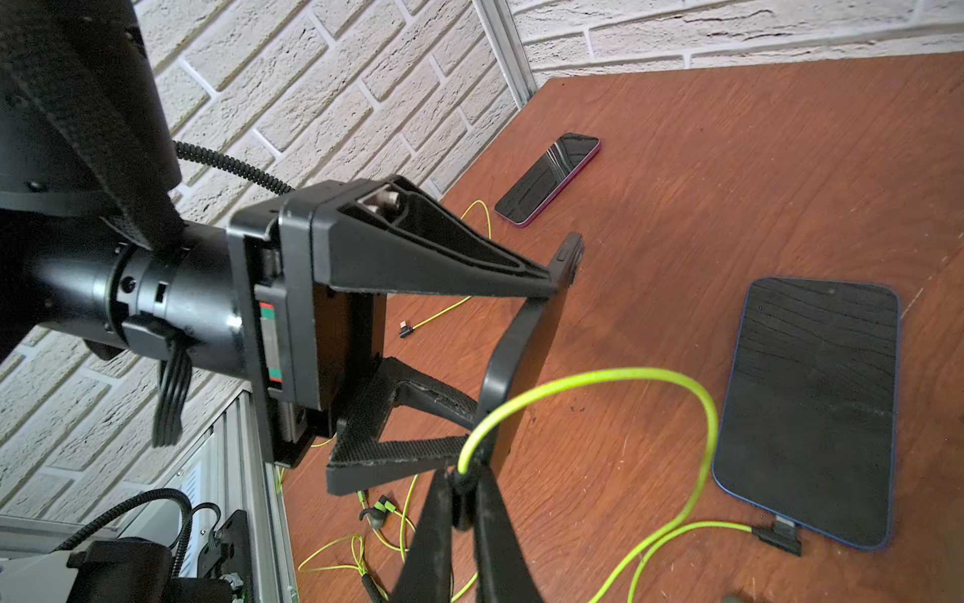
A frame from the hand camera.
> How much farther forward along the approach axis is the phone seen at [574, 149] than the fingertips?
Around 406 mm.
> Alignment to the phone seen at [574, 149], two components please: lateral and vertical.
Right by 136 mm, up by 51 mm.
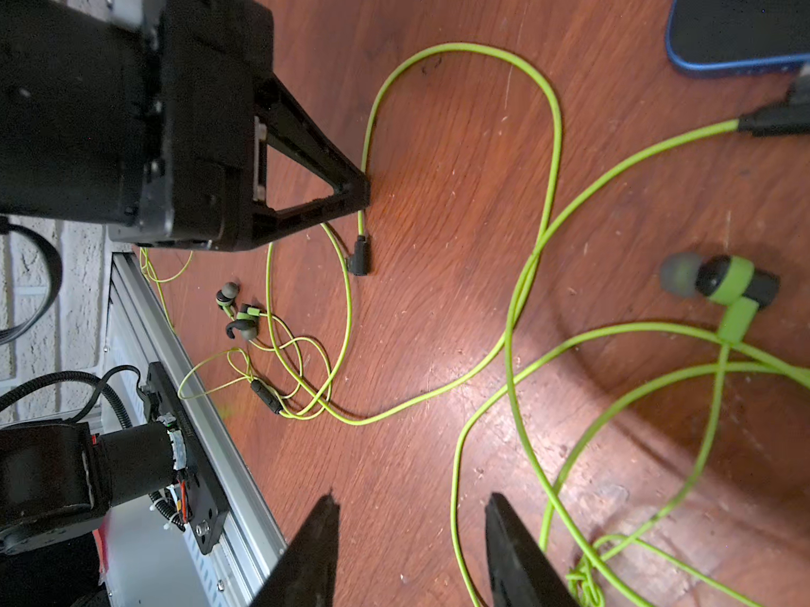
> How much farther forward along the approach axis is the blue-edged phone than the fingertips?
Around 50 mm.
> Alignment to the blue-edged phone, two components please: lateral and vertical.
Right by 80 mm, up by 106 mm.
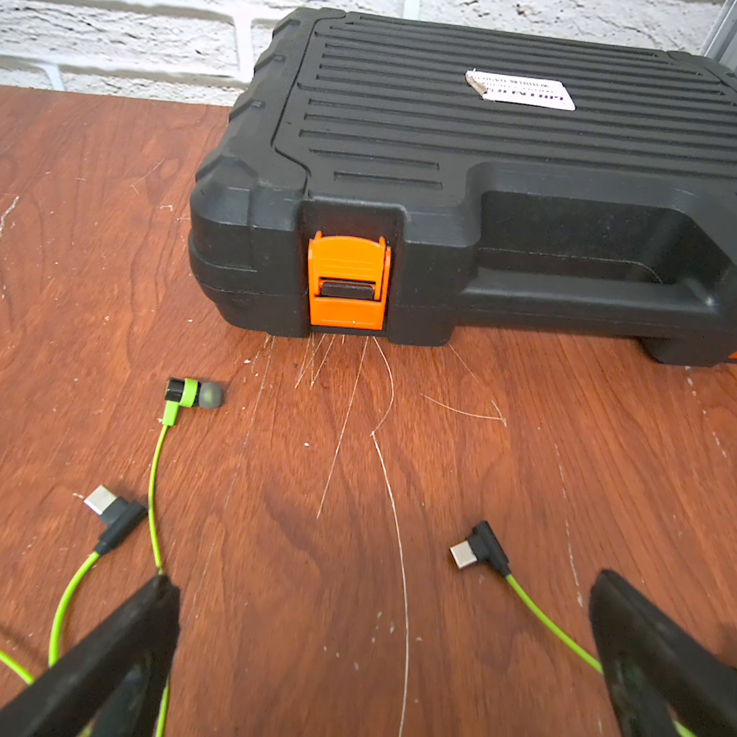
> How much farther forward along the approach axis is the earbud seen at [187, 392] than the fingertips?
Around 93 mm.
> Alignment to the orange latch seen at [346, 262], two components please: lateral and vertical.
Left by 18 mm, up by 45 mm.
